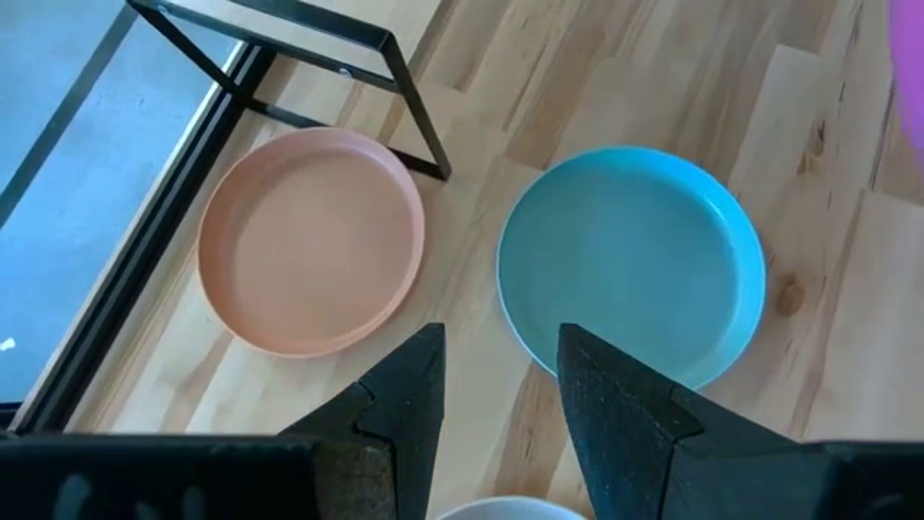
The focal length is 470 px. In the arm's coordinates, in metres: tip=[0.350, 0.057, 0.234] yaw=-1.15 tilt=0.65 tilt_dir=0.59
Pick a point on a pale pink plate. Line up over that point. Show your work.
Pale pink plate: at (312, 226)
Where the gripper would land: (521, 385)
Error right in the image ≈ -0.168 m
Error up in the image ≈ 0.129 m
Image right, in the arm's axes = (cos(yaw), sin(yaw)) = (cos(-1.15), sin(-1.15)) = (0.408, -0.913)
Image up, in the arm's axes = (-sin(yaw), cos(yaw)) = (0.913, 0.408)
Move = error right · image right + error up · image up = -0.168 · (0.408, -0.913) + 0.129 · (0.913, 0.408) = (0.049, 0.206) m
New position = tip + move = (0.350, 0.057) + (0.049, 0.206) = (0.399, 0.263) m
Length of the move = √(0.049² + 0.206²) = 0.212 m
Already lined up (within 0.02 m)? 0.212 ≥ 0.02, so no
